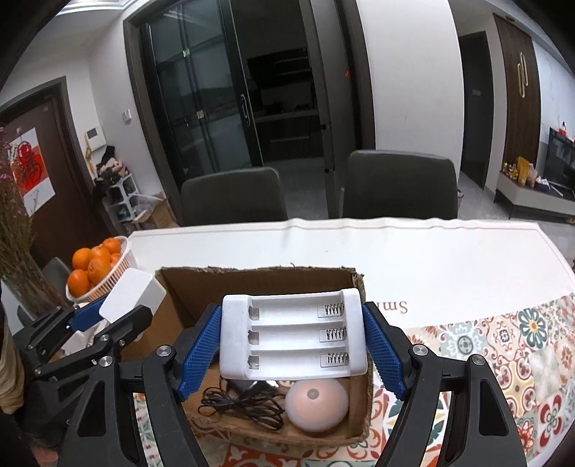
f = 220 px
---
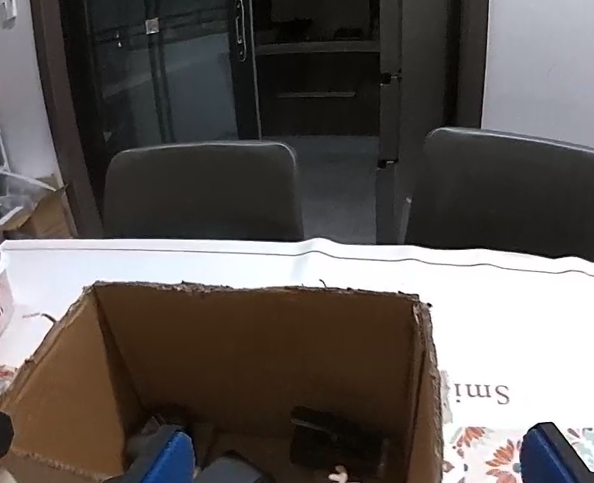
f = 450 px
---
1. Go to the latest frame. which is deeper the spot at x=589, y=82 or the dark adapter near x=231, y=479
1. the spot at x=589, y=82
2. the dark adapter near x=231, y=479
1.
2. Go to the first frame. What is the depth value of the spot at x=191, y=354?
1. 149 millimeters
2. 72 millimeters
2.
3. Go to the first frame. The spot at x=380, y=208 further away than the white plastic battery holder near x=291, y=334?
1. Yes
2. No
1.
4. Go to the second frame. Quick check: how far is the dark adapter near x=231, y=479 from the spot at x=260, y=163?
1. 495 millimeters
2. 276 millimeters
1.
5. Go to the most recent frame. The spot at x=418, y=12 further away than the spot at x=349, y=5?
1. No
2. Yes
1.
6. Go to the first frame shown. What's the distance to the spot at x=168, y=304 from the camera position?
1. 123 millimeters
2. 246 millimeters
2.
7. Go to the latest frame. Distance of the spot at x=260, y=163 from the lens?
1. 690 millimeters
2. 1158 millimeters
1.
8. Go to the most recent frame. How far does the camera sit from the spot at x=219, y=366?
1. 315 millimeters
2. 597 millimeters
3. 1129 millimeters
1.
